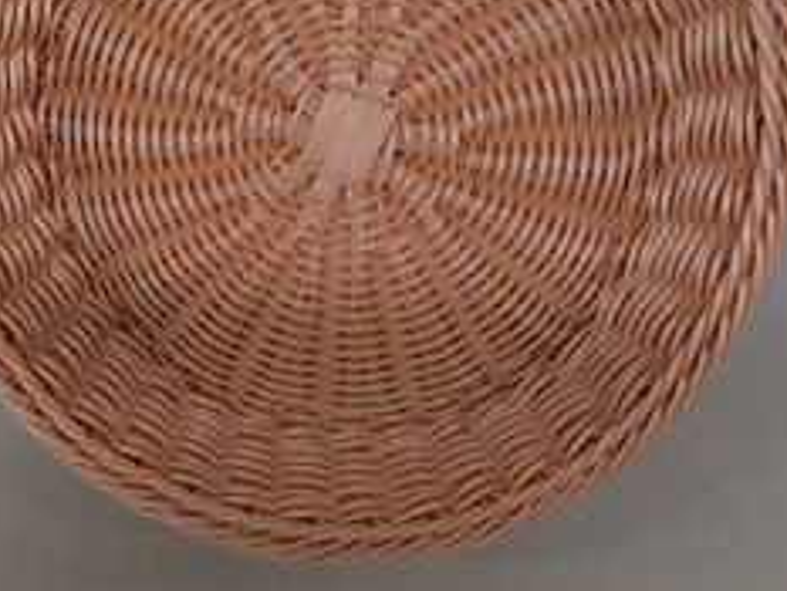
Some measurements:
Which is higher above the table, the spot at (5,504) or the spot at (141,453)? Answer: the spot at (141,453)
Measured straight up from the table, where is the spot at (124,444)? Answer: 2.0 inches
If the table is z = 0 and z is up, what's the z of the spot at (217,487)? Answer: 1.9 inches
